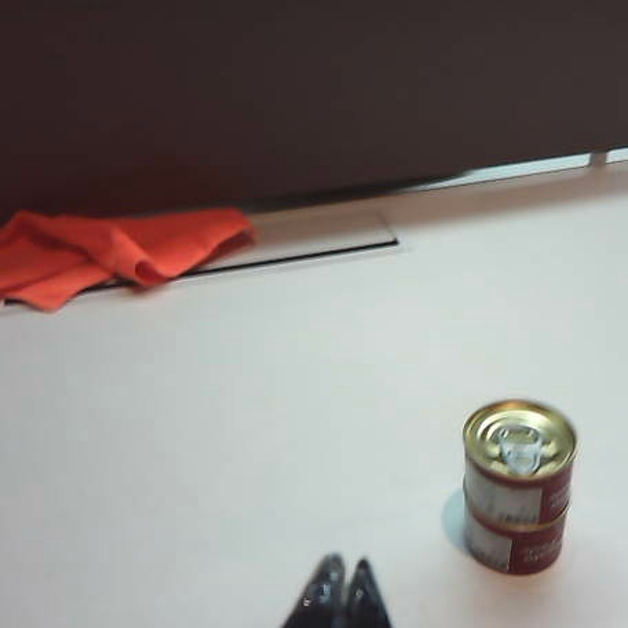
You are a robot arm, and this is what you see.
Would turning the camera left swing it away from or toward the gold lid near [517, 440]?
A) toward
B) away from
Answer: B)
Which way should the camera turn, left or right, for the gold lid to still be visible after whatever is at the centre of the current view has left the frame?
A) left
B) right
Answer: B)
